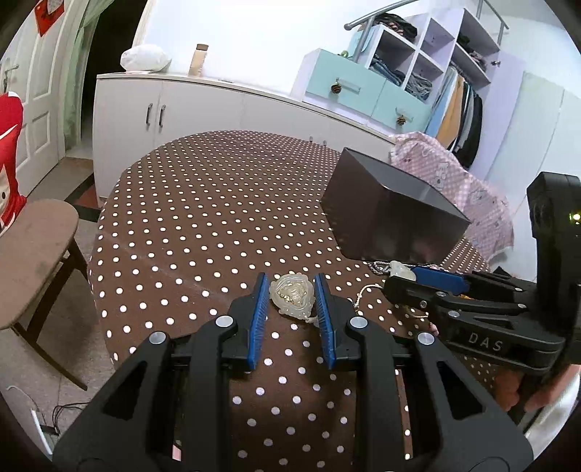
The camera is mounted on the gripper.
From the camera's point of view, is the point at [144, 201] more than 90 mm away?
yes
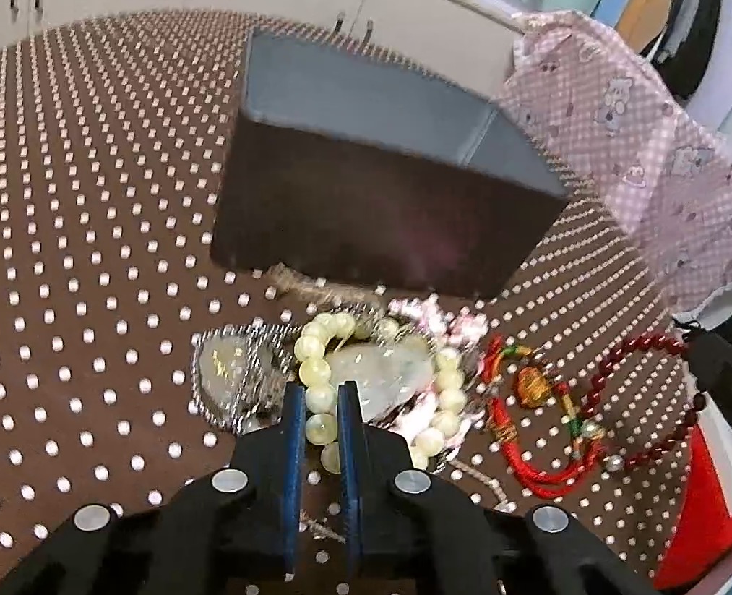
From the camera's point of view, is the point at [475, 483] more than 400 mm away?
no
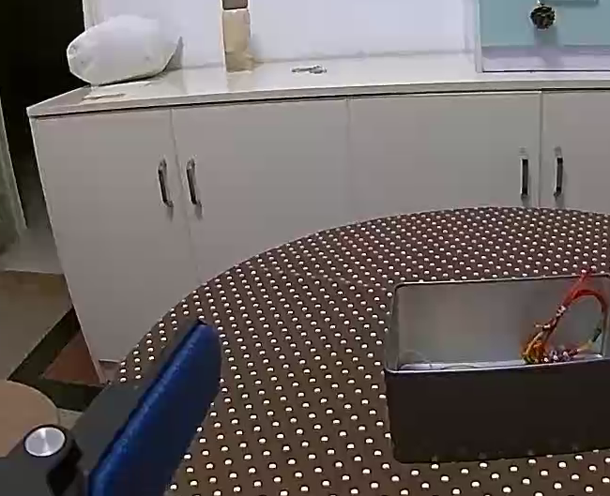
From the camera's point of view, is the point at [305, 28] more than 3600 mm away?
no
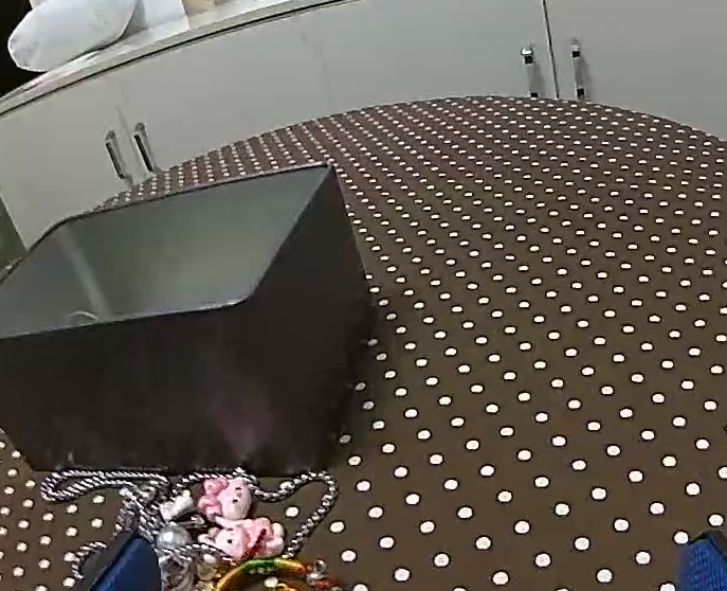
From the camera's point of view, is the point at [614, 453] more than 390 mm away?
no
